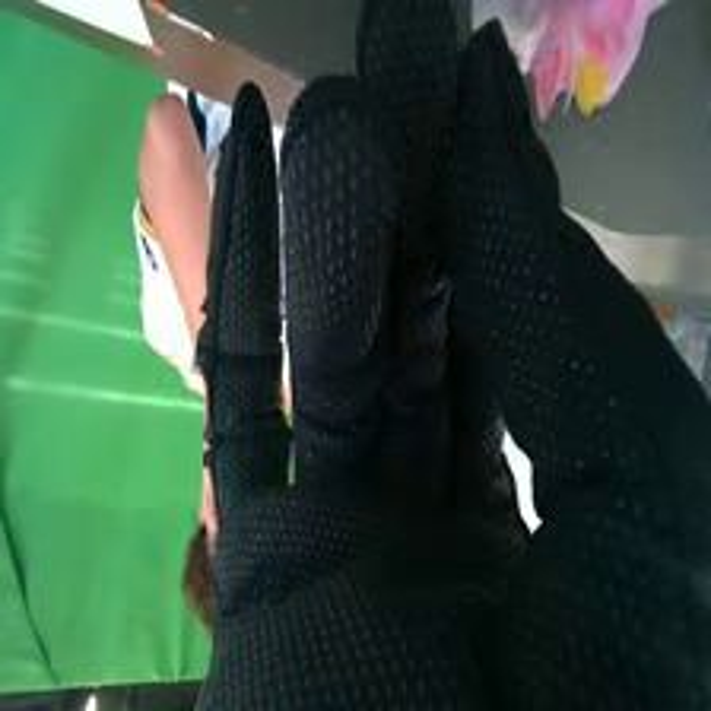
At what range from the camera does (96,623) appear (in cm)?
99.2

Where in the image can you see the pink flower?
(576,52)

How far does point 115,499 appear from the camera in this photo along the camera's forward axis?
99.4 cm

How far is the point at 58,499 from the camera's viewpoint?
935 mm

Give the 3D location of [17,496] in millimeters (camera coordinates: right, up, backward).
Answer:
(-861, -204, -897)

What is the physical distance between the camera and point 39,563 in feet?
3.044

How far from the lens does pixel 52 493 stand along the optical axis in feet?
3.046

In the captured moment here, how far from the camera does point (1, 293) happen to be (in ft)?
2.777

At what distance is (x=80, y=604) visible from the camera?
97.3 cm

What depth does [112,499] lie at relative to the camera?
99.0cm
